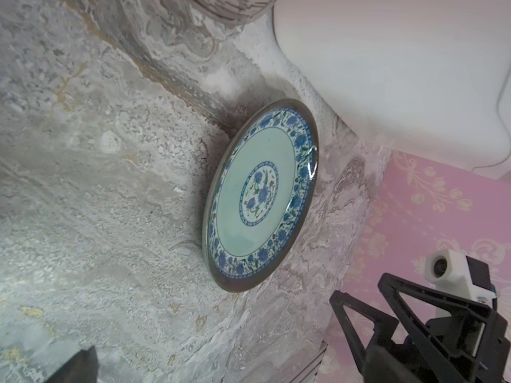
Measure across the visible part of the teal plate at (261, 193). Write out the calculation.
True size ≈ 14.6 cm
Opposite edges: (227, 290), (293, 100)
Size in pixels = √((293 - 227)² + (290 - 100)²) = 201 px
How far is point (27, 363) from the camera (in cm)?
14.1
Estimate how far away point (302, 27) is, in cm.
18.5
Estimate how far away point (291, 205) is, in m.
0.292
